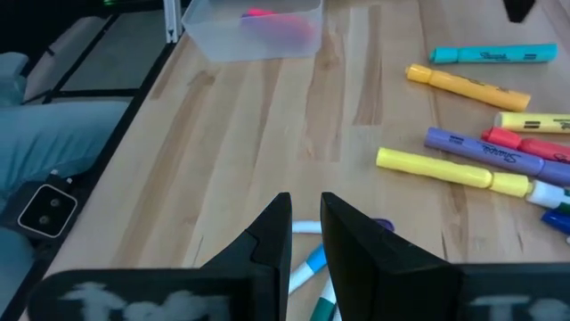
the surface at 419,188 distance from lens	0.26 metres
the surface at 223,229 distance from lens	0.27 metres
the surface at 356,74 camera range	0.36 metres
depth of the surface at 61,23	2.30 metres
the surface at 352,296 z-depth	0.08 metres
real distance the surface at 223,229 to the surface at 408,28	0.35 metres
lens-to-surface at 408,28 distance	0.39 metres
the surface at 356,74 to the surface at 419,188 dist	0.17 metres
